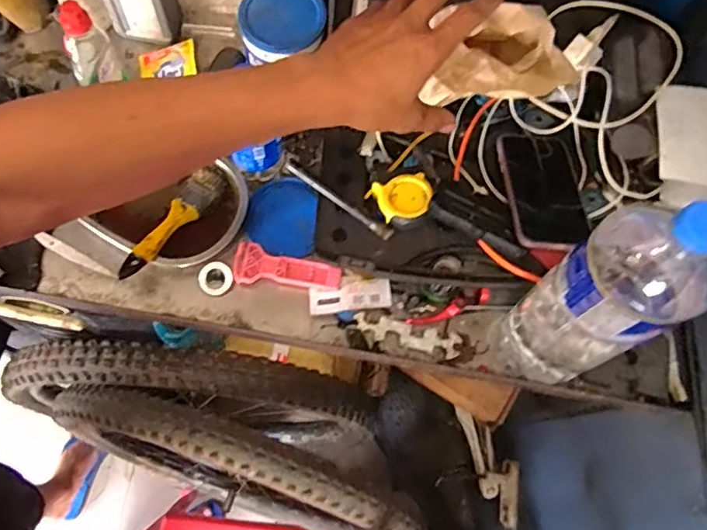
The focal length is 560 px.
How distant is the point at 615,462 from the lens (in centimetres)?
76.5

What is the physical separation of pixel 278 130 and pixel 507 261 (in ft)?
1.00

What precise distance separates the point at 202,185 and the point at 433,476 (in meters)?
0.80

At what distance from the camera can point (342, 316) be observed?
0.62 metres

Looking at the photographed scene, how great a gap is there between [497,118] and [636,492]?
0.48m

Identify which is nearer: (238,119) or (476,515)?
(238,119)

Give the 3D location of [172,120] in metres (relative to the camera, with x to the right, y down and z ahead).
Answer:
(-0.116, -0.092, 0.347)

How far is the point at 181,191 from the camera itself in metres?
0.66

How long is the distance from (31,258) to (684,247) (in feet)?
2.07

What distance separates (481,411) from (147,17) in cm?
80.0

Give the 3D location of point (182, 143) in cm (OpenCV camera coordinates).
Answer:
(-11.2, -7.9, 35.5)

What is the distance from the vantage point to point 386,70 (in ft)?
1.33

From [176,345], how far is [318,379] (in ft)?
0.73

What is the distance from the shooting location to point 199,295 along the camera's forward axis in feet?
2.06

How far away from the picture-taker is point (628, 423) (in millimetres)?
749

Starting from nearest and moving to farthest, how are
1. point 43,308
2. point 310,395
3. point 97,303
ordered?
point 97,303 < point 43,308 < point 310,395

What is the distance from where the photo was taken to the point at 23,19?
702mm

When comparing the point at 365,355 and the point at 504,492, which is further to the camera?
the point at 504,492

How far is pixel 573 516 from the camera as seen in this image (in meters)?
0.86

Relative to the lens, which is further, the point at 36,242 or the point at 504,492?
the point at 504,492

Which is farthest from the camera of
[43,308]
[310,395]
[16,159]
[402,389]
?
[402,389]

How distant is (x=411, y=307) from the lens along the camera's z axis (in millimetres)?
629

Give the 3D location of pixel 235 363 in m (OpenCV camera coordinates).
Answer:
(-0.171, 0.139, 0.794)
